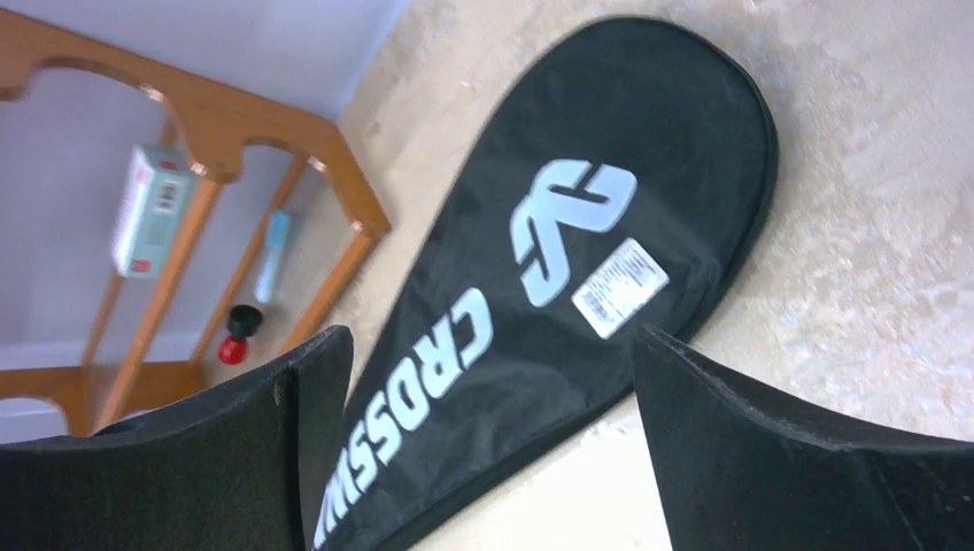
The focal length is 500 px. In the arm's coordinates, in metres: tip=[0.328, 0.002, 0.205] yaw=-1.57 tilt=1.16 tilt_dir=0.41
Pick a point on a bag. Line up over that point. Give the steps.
Bag: at (576, 230)
Where the gripper would land: (716, 334)
Gap right in the picture ~ -0.078 m
Gap up in the picture ~ 0.069 m
Picture right, in the arm's axes = (cos(yaw), sin(yaw)) = (cos(-1.57), sin(-1.57)) = (0.001, -1.000)
Picture up, in the arm's axes = (-sin(yaw), cos(yaw)) = (1.000, 0.001)
Move = gap right * picture right + gap up * picture up = -0.078 * (0.001, -1.000) + 0.069 * (1.000, 0.001) = (0.069, 0.078) m
Goal = tip + move = (0.328, 0.002) + (0.069, 0.078) = (0.397, 0.080) m
Distance to move = sqrt(0.069**2 + 0.078**2) = 0.104 m
Already lined up (within 0.02 m)? 0.104 >= 0.02, so no
